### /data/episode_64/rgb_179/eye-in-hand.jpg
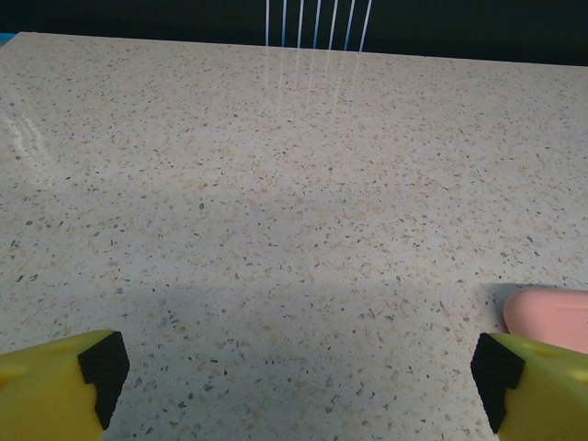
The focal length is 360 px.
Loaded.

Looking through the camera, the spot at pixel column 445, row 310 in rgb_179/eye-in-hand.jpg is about 18.9 cm away.
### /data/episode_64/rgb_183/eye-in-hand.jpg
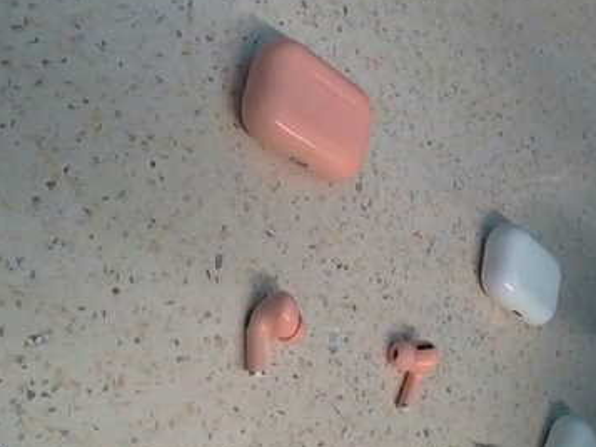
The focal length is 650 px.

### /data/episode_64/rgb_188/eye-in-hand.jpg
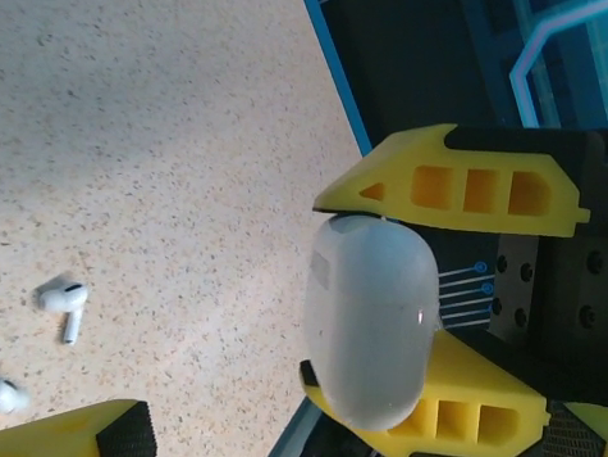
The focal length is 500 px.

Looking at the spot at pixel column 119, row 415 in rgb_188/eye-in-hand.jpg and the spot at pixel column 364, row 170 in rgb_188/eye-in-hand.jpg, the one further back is the spot at pixel column 364, row 170 in rgb_188/eye-in-hand.jpg.
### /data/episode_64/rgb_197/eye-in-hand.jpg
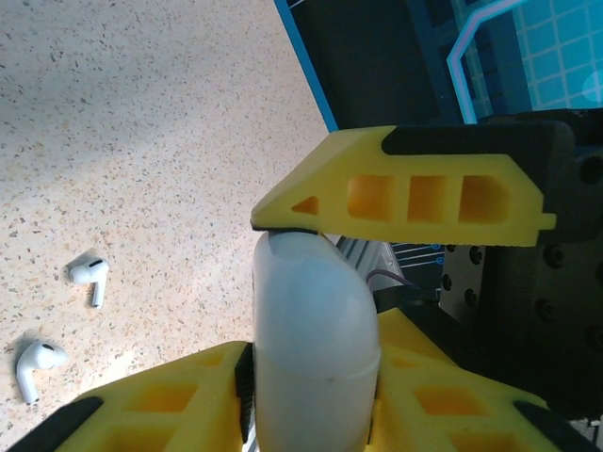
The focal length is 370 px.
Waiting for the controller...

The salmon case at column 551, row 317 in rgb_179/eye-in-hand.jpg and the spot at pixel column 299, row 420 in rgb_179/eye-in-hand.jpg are 12.8 cm apart.
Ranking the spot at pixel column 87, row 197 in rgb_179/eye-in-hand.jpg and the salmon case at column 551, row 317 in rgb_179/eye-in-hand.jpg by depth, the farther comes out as the spot at pixel column 87, row 197 in rgb_179/eye-in-hand.jpg.
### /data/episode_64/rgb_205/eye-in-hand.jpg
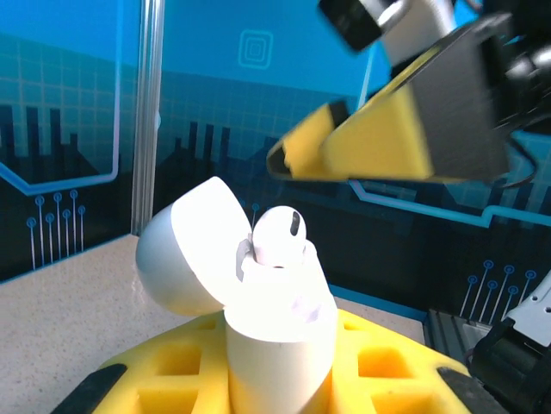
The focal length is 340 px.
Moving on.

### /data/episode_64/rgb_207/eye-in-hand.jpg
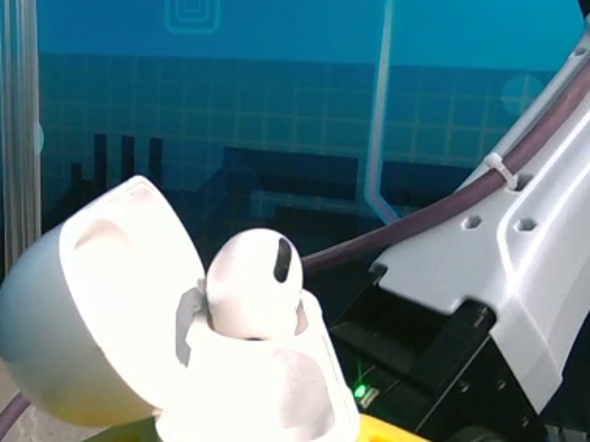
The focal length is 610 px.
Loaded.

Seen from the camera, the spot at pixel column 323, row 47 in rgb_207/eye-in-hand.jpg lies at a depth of 72.7 cm.
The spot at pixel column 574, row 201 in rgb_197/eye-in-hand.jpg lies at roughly 7.7 cm from the camera.
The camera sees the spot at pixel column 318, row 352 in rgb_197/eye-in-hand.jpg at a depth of 5.7 cm.
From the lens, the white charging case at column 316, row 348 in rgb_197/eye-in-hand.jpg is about 5.7 cm away.
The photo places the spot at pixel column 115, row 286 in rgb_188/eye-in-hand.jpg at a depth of 30.8 cm.
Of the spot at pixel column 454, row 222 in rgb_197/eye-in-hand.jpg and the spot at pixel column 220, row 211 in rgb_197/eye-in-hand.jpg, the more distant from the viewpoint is the spot at pixel column 220, row 211 in rgb_197/eye-in-hand.jpg.
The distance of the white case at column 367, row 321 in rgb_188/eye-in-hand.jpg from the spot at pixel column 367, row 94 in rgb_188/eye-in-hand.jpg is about 64.5 cm.
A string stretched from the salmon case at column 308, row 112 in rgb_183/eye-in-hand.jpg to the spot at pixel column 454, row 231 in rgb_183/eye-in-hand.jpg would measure 12.6 cm.
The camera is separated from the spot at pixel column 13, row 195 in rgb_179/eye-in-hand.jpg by 22.2 cm.
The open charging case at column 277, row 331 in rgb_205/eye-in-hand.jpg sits 5.6 cm from the camera.
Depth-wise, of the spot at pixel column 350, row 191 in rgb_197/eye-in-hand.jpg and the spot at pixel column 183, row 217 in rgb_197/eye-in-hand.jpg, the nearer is the spot at pixel column 350, row 191 in rgb_197/eye-in-hand.jpg.
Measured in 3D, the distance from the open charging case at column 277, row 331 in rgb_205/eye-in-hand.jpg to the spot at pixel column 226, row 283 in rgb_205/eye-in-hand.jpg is 1.4 cm.
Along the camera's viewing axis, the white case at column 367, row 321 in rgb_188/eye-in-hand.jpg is 9.4 cm out.
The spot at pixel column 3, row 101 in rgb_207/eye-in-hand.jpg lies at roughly 81.7 cm from the camera.
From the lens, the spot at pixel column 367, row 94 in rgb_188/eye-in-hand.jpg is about 70.0 cm away.
